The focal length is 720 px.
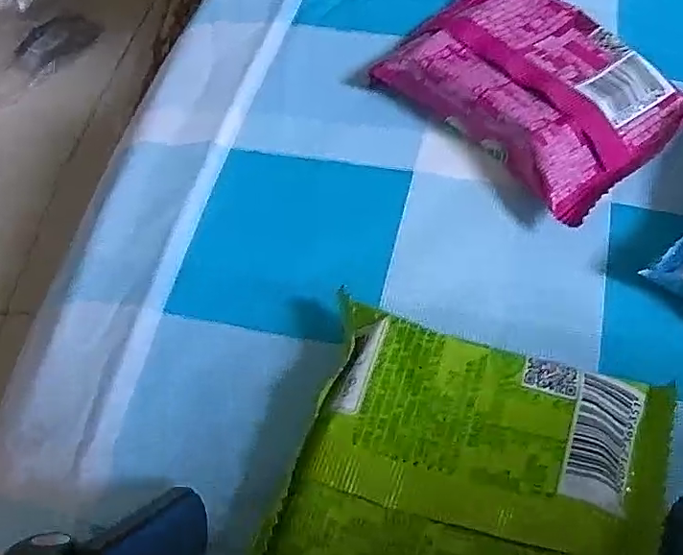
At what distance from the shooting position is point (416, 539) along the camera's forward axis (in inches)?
5.20

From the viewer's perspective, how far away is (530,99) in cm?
18.4

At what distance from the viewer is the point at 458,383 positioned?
14.6 cm

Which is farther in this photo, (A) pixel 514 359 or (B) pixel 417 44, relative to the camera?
(B) pixel 417 44

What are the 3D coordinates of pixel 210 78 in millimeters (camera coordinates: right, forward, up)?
(-43, 222, 64)

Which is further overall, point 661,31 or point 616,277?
point 661,31

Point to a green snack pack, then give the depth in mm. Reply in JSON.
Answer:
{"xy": [459, 462], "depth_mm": 138}

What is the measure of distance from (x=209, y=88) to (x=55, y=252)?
1.218 feet

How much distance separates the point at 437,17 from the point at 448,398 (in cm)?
12.6

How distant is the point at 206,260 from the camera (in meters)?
0.186

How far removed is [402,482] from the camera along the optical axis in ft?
0.449

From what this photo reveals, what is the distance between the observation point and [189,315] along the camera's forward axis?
0.583 feet

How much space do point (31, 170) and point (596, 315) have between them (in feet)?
1.806

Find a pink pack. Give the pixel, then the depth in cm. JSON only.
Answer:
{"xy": [536, 97], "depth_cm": 18.5}

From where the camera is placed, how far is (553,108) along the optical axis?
182mm

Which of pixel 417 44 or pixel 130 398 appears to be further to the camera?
pixel 417 44

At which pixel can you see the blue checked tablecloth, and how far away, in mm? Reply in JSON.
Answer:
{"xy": [268, 212], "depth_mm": 192}

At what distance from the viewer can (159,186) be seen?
20.1 centimetres

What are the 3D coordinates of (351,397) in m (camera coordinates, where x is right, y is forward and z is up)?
(0.002, 0.147, -0.025)

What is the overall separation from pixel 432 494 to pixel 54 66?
65.3cm
